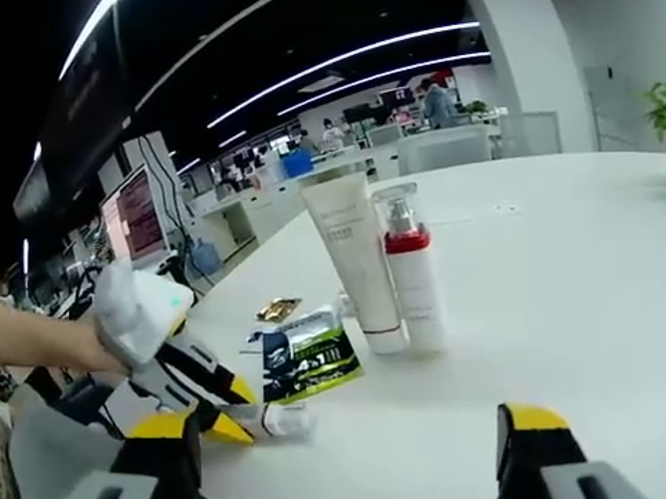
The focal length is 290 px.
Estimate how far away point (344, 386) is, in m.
0.28
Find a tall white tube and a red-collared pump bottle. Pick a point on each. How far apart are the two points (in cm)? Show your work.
Tall white tube: pixel (339, 207), depth: about 23.7 cm
Red-collared pump bottle: pixel (407, 235), depth: about 22.6 cm
Gap in the image plane: about 6.0 cm
Depth gap = 23.7 - 22.6 = 1.1 cm
Total distance = sqrt(gap in the image plane^2 + depth gap^2) = sqrt(6.0^2 + 1.1^2) = 6.1 cm
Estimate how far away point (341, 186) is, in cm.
22.9
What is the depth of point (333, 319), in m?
0.39
